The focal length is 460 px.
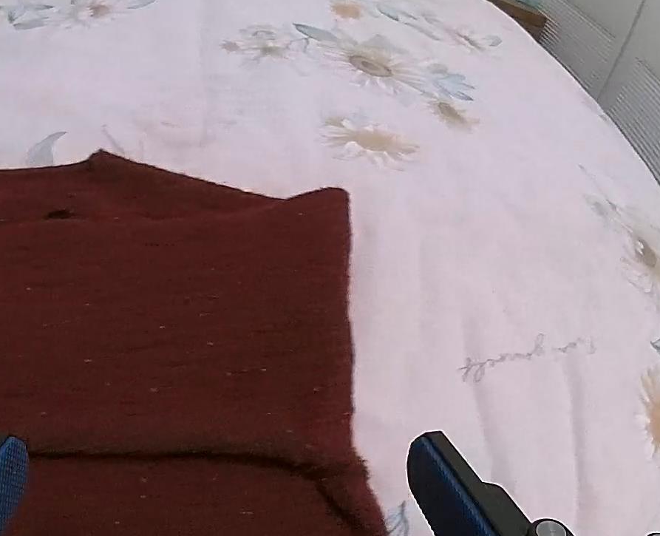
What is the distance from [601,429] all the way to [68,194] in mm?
412

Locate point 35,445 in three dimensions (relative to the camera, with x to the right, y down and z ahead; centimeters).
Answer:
(-13.9, 8.6, 17.4)

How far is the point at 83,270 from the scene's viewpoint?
0.233 metres

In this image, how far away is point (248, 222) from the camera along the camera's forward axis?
0.901ft

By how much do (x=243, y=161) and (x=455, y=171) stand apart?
186mm

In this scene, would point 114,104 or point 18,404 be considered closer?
point 18,404

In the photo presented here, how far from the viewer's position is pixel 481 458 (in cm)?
24.1

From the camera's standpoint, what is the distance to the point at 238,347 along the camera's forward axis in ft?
0.744

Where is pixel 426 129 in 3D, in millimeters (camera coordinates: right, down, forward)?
(97, -132, 422)

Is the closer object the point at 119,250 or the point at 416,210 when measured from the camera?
the point at 119,250

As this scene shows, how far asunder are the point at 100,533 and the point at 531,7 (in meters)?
1.980

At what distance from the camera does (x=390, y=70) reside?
0.493 meters

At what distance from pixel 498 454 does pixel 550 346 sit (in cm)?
9.8

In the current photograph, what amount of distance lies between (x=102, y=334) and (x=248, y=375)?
0.081 metres

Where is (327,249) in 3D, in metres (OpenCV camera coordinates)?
(-0.001, -0.011, 0.268)

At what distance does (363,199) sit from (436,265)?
0.073 meters

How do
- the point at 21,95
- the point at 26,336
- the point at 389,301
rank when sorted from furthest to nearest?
the point at 21,95, the point at 389,301, the point at 26,336

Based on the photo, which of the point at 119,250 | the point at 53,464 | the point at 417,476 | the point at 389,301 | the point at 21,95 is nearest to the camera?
the point at 417,476

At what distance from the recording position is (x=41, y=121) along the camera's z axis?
32.5 centimetres

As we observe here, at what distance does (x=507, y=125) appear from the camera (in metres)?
0.478

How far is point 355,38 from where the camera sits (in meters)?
0.536

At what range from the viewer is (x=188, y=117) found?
361 millimetres

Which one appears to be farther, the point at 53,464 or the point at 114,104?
the point at 114,104
